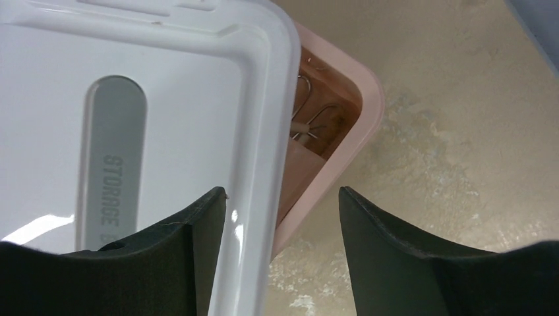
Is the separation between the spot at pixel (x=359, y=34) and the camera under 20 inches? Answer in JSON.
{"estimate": true}
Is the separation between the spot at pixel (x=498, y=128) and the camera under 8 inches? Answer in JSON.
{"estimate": false}
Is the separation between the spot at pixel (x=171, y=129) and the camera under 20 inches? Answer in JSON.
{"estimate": true}
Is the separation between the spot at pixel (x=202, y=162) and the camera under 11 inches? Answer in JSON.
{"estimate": true}
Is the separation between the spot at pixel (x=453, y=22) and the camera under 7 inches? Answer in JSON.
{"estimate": false}
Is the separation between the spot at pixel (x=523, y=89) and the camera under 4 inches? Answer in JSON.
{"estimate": false}
